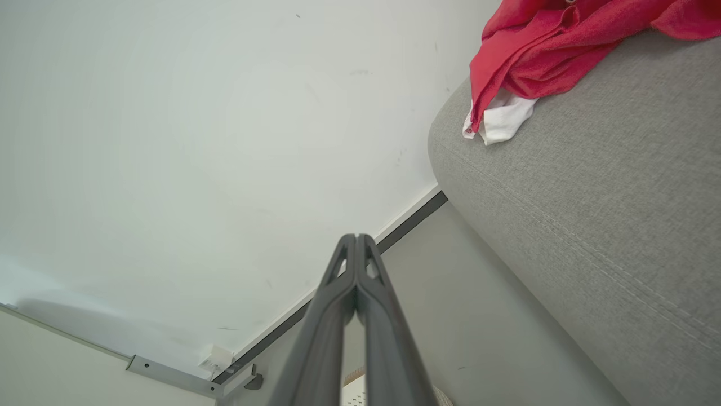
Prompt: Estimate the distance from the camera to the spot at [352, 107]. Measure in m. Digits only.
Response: 0.650

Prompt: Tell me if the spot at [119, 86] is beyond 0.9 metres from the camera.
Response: no

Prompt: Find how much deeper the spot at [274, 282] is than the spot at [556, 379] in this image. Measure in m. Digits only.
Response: 0.488

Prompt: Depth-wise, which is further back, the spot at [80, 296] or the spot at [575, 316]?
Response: spot at [80, 296]

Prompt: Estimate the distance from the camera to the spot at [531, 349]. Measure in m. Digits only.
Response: 0.456

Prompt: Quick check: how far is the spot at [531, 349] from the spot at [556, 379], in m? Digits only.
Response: 0.057

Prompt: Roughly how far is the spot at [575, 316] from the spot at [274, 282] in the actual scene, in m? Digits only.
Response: 0.826

